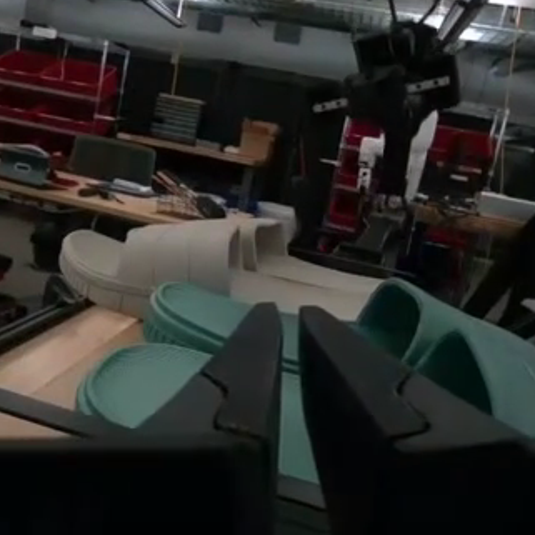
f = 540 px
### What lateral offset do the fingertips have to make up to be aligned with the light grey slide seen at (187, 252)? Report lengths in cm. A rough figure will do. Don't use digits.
Five centimetres left.

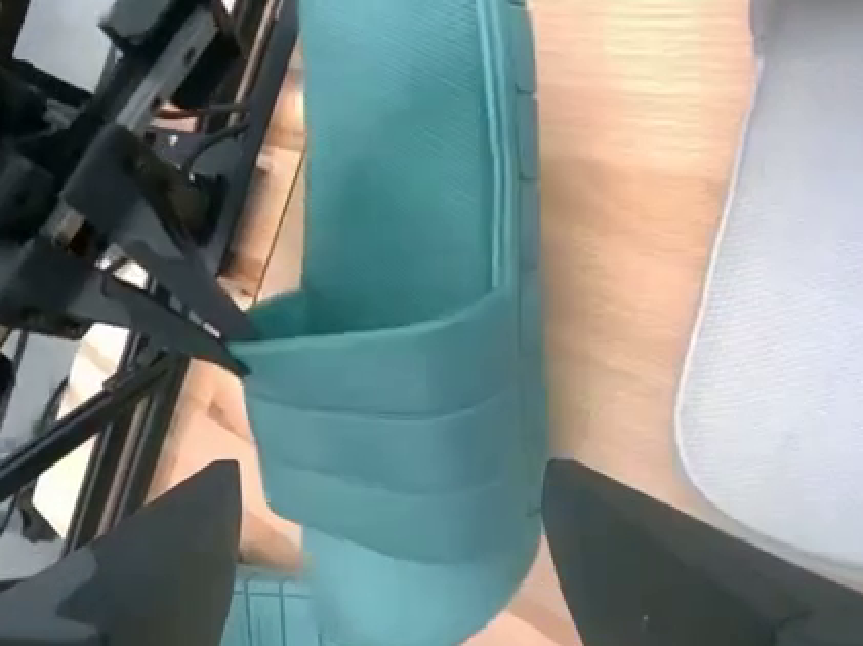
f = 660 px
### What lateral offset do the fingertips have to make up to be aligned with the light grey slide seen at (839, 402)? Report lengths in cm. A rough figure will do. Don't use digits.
Eleven centimetres right.

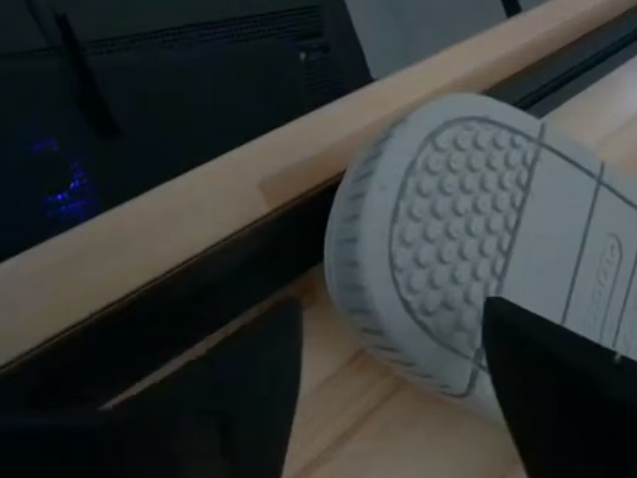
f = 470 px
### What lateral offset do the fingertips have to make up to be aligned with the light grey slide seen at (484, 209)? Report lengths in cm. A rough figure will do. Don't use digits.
Two centimetres right.

